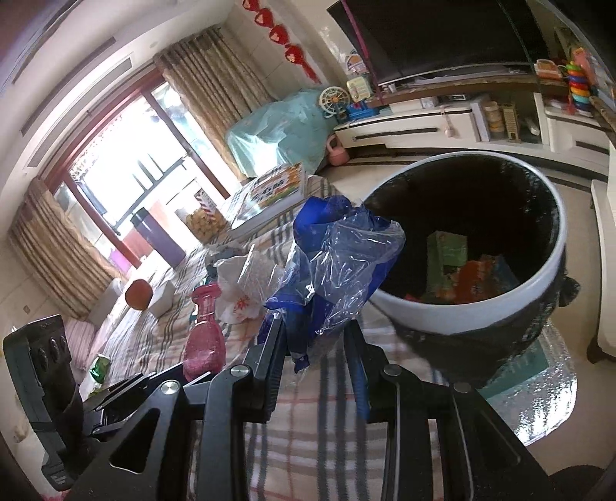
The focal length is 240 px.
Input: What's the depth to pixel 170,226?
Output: Looks like 3.389 m.
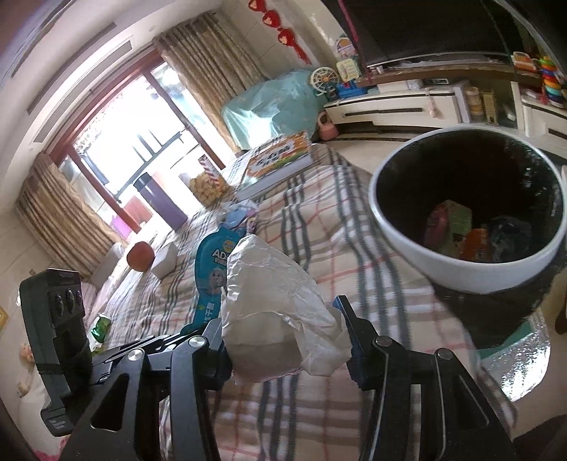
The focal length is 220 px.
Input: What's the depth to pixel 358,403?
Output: Looks like 0.100 m.
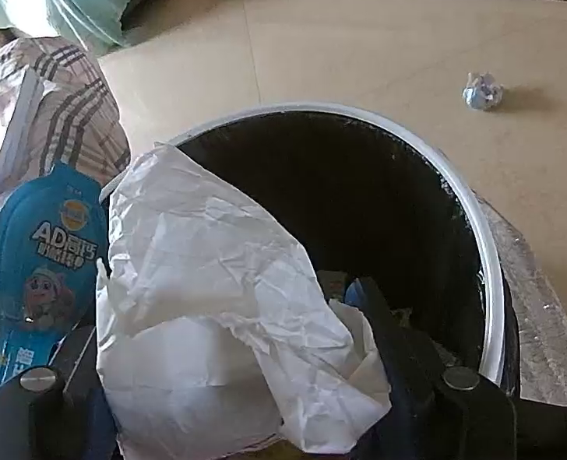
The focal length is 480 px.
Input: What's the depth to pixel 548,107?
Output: Looks like 0.746 m.
